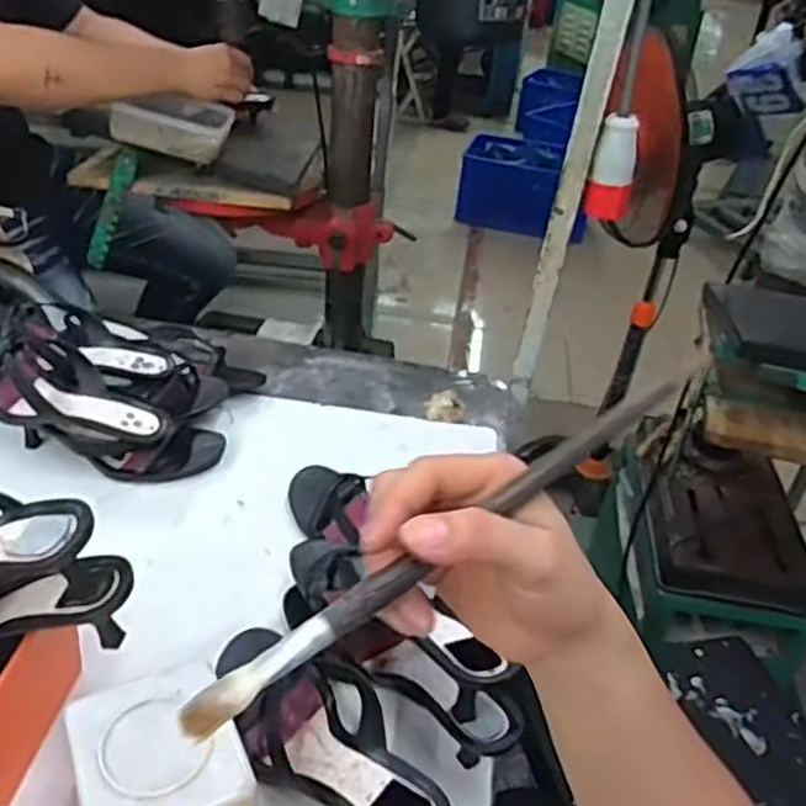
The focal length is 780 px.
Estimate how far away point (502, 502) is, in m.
0.314
